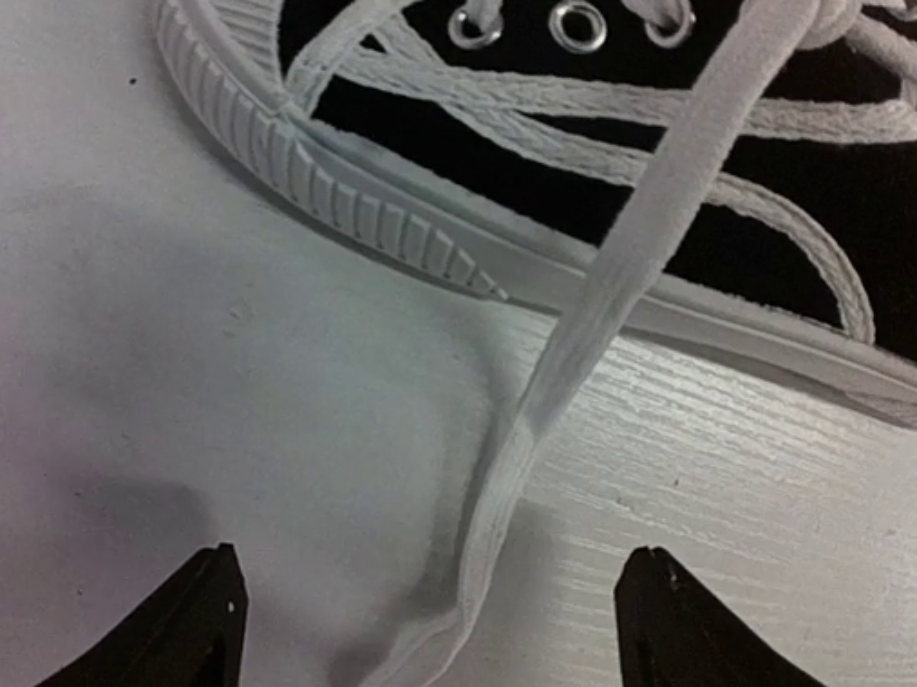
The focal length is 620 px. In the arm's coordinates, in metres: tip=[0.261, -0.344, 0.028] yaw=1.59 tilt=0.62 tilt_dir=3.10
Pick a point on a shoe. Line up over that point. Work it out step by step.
Shoe: pixel (624, 87)
Going straight down, the gripper lands at: (435, 538)
Offset right in the picture ~ 0.026 m
Offset up in the picture ~ 0.074 m
Picture right, in the arm's axes = (cos(yaw), sin(yaw)) = (cos(1.59), sin(1.59)) = (-0.019, 1.000)
Picture up, in the arm's axes = (-sin(yaw), cos(yaw)) = (-1.000, -0.019)
Move = offset right * picture right + offset up * picture up = 0.026 * (-0.019, 1.000) + 0.074 * (-1.000, -0.019) = (-0.074, 0.025) m
Goal = tip + move = (0.261, -0.344) + (-0.074, 0.025) = (0.187, -0.319) m
Length of the move = sqrt((-0.074)**2 + 0.025**2) = 0.078 m
Lined up to begin with (within 0.02 m)? 0.078 >= 0.02, so no
